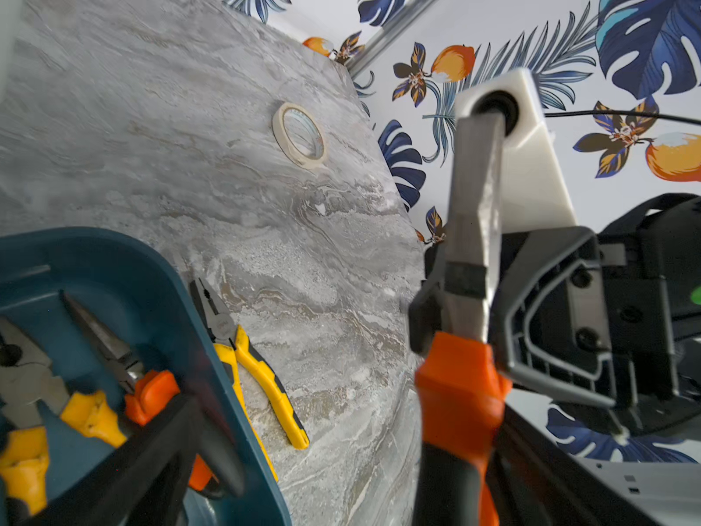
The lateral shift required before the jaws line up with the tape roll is 55 mm to the left.
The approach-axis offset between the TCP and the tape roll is 407 mm.
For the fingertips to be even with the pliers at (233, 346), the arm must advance 126 mm.
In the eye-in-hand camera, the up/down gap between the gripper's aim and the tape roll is 24 mm up.
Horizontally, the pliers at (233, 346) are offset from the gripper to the left.
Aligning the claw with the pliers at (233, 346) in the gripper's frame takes 88 mm to the left and 95 mm down.
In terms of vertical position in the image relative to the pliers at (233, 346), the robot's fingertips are further down.
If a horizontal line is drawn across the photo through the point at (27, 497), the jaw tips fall above it.
